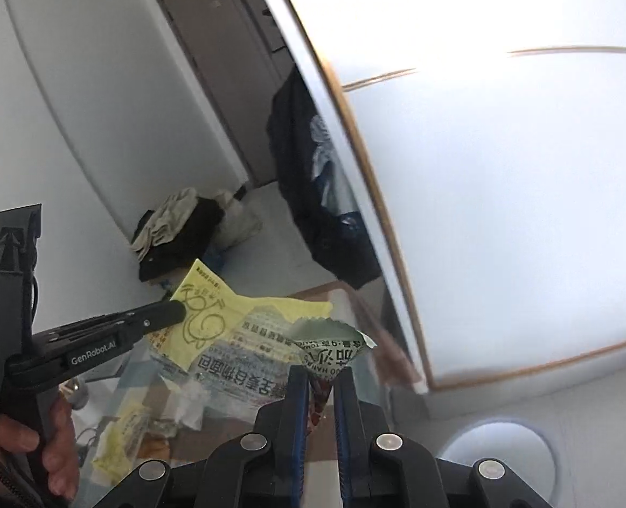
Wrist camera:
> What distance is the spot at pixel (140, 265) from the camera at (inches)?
58.0 in
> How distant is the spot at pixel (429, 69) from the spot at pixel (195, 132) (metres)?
2.401 m
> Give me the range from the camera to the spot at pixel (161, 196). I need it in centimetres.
184.0 cm
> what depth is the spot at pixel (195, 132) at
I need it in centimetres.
233.3 cm
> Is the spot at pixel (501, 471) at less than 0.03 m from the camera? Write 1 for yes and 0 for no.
0
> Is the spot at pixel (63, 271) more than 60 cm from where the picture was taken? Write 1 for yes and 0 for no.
1
